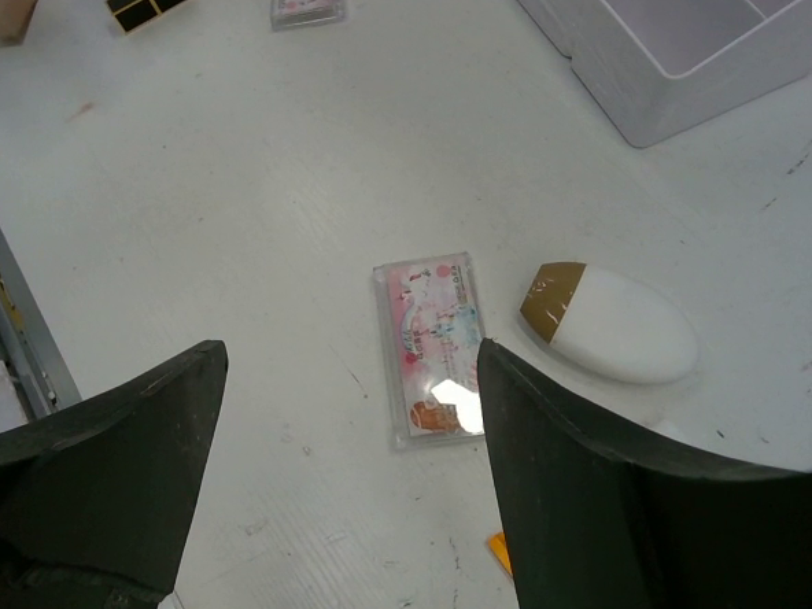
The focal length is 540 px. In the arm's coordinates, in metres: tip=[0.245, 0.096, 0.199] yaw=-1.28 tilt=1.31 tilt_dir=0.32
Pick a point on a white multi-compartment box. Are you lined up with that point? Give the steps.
White multi-compartment box: at (672, 41)
Going straight down, the gripper lands at: (402, 452)
Error right in the image ≈ 0.192 m
Error up in the image ≈ 0.260 m
Image right, in the arm's axes = (cos(yaw), sin(yaw)) = (cos(-1.28), sin(-1.28)) = (0.287, -0.958)
Image up, in the arm's axes = (-sin(yaw), cos(yaw)) = (0.958, 0.287)
Move = error right · image right + error up · image up = 0.192 · (0.287, -0.958) + 0.260 · (0.958, 0.287) = (0.304, -0.109) m
Goal = tip + move = (0.245, 0.096) + (0.304, -0.109) = (0.549, -0.013) m
Length of the move = √(0.304² + (-0.109)²) = 0.323 m
Lined up (within 0.02 m)? 0.323 ≥ 0.02, so no
